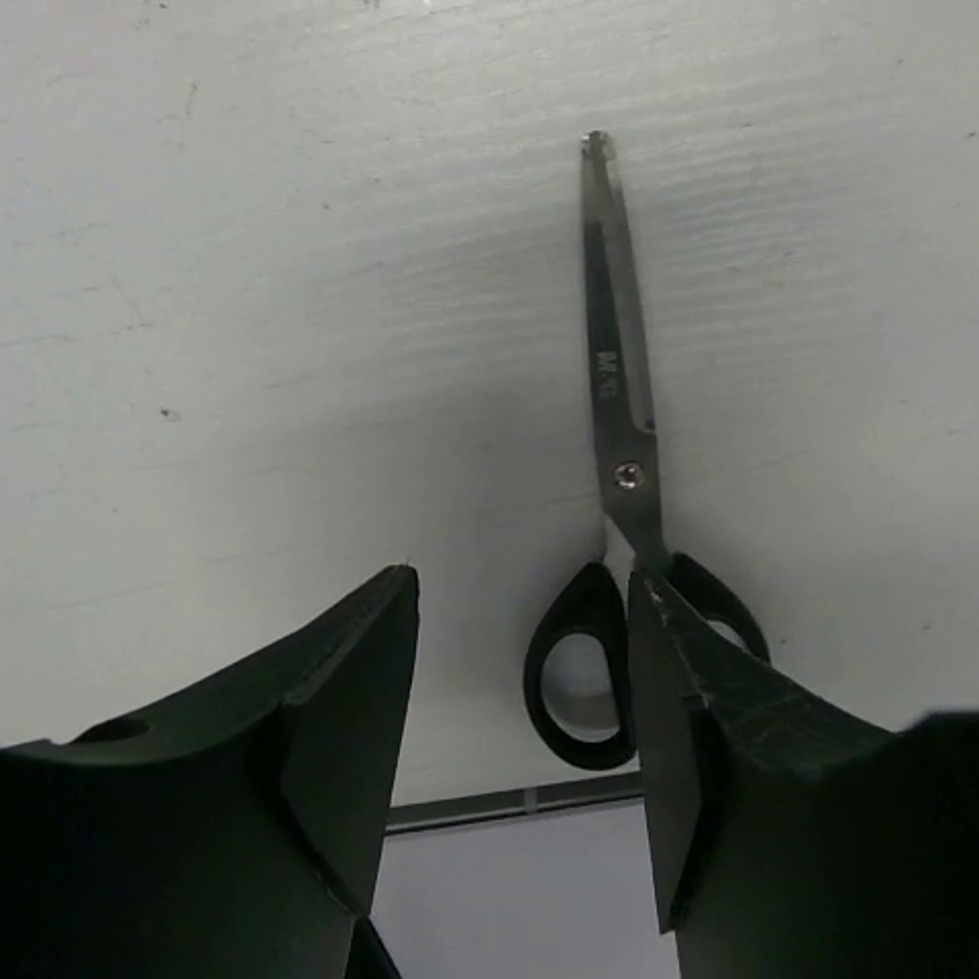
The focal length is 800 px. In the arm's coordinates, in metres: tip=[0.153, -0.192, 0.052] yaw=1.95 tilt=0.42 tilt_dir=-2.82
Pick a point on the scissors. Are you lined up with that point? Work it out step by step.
Scissors: at (616, 459)
Spot straight below the gripper: (521, 486)
Error right in the picture: about 0.022 m
Error up in the picture: about 0.009 m
Picture right, in the arm's axes = (cos(yaw), sin(yaw)) = (cos(1.95), sin(1.95)) = (-0.370, 0.929)
Picture up, in the arm's axes = (-sin(yaw), cos(yaw)) = (-0.929, -0.370)
Move = error right * picture right + error up * picture up = 0.022 * (-0.370, 0.929) + 0.009 * (-0.929, -0.370) = (-0.017, 0.017) m
Goal = tip + move = (0.153, -0.192) + (-0.017, 0.017) = (0.136, -0.175) m
Length of the move = sqrt((-0.017)^2 + 0.017^2) = 0.024 m
Lined up (within 0.02 m)? 0.024 >= 0.02, so no
